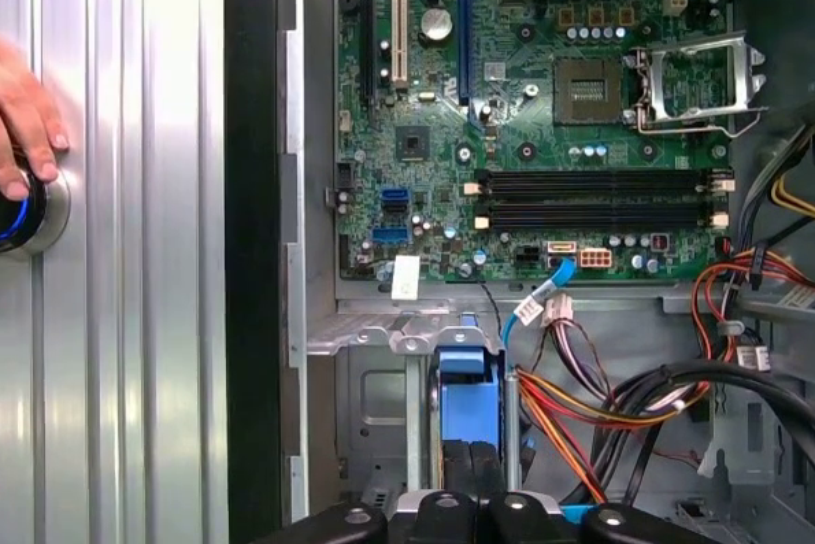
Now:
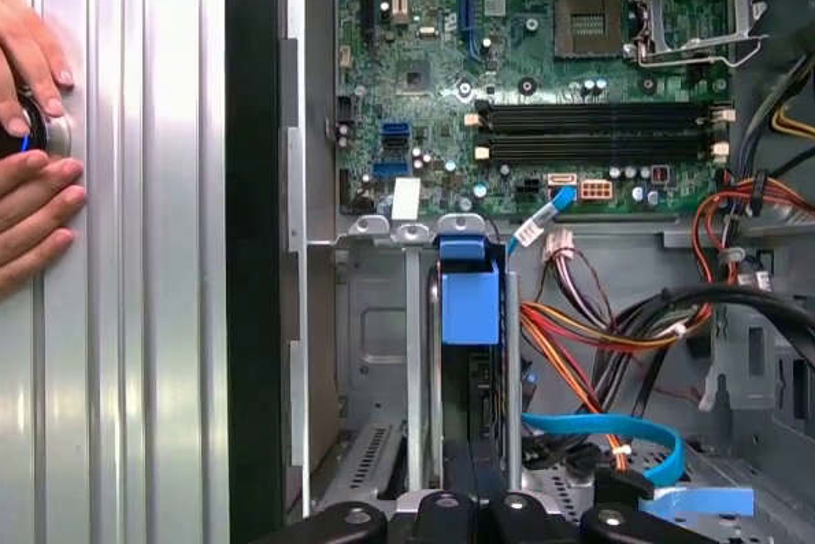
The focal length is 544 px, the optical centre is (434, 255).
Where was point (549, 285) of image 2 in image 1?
[549, 349]
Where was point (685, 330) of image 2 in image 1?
[684, 405]
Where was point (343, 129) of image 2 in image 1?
[342, 196]
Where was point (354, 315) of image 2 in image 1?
[354, 378]
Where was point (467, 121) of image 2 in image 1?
[467, 189]
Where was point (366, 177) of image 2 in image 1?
[366, 243]
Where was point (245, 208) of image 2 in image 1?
[245, 326]
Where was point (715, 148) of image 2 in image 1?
[715, 219]
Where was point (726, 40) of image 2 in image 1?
[726, 111]
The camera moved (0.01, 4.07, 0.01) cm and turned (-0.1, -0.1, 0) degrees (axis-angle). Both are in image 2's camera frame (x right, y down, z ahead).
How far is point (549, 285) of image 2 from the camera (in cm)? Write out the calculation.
Match in image 1: (549, 349)
Lens distortion: small
With the camera's turn undone = (549, 349) rotated by (0.1, 0.1, 0) degrees = (550, 348)
Parallax in y = 348 - 285 = 63 px
Pixels from centre = 348 - 255 = 93 px
Depth = (focal length * move down - pixels from centre * move ahead) / parallax = (544 * 4.07 - 93 * 0.01) / 63 = (2214.08 - 0.93) / 63 = 2213.15 / 63 = 35.1 cm
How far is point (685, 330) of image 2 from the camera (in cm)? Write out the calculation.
Match in image 1: (684, 405)
Lens distortion: small
With the camera's turn undone = (684, 405) rotated by (0.1, 0.1, 0) degrees = (685, 404)
Parallax in y = 404 - 330 = 74 px
Pixels from centre = 404 - 255 = 149 px
Depth = (focal length * move down - pixels from centre * move ahead) / parallax = (544 * 4.07 - 149 * 0.01) / 74 = (2214.08 - 1.49) / 74 = 2212.59 / 74 = 29.9 cm
